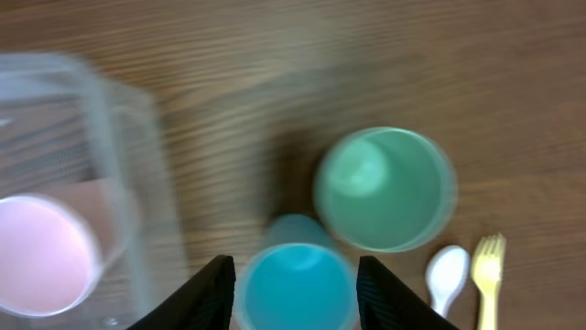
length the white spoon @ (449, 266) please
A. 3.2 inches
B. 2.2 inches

B

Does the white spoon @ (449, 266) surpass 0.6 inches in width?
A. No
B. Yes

B

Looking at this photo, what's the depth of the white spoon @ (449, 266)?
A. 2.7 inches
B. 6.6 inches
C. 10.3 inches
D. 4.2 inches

C

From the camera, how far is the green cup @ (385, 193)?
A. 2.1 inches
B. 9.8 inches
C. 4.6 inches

B

